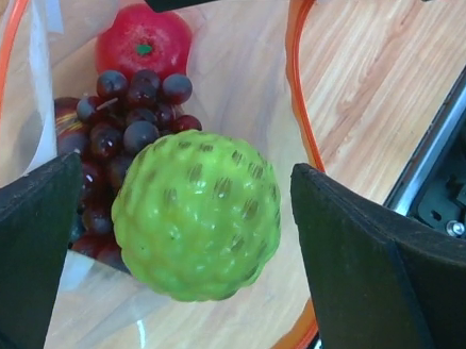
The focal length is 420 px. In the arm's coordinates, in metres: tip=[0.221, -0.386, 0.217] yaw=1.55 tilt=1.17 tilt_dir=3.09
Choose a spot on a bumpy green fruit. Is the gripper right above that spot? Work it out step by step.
Bumpy green fruit: pixel (195, 211)
Where the gripper would land: (181, 173)
Error right in the image ≈ 0.005 m
Error up in the image ≈ -0.014 m
Image right, in the arm's axes = (cos(yaw), sin(yaw)) = (cos(1.55), sin(1.55)) = (0.021, 1.000)
Image up, in the arm's axes = (-sin(yaw), cos(yaw)) = (-1.000, 0.021)
Move = error right × image right + error up × image up = 0.005 × (0.021, 1.000) + (-0.014) × (-1.000, 0.021) = (0.014, 0.005) m
Target = tip + move = (0.221, -0.386) + (0.014, 0.005) = (0.235, -0.381) m
Length of the move = √(0.014² + 0.005²) = 0.015 m
Lined up (within 0.02 m)? 0.015 < 0.02, so yes
